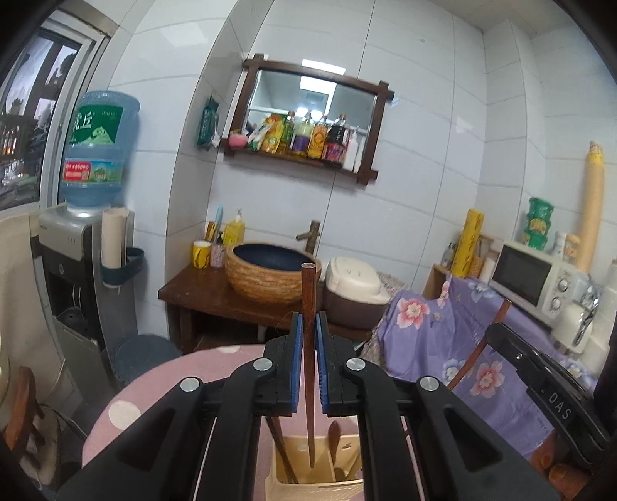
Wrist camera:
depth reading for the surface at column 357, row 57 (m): 0.904
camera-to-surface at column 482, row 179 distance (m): 1.103
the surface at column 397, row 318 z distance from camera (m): 0.824
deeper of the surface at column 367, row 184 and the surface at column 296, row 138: surface at column 367, row 184
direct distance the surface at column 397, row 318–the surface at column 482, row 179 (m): 1.050
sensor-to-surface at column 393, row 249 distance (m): 1.225
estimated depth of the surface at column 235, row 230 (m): 1.073
